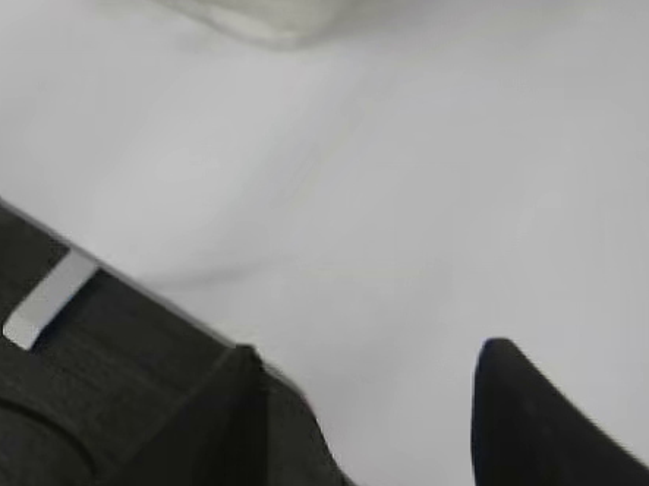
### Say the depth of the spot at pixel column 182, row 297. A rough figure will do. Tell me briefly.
Close to 42 cm.

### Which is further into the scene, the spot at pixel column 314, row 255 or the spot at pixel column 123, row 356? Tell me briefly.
Probably the spot at pixel column 123, row 356.

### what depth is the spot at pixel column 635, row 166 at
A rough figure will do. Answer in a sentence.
Its depth is about 41 cm.

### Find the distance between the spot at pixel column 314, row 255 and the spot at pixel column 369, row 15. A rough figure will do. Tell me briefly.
Around 20 cm, point to point.

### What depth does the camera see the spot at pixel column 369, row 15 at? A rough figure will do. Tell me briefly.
Somewhere near 52 cm.

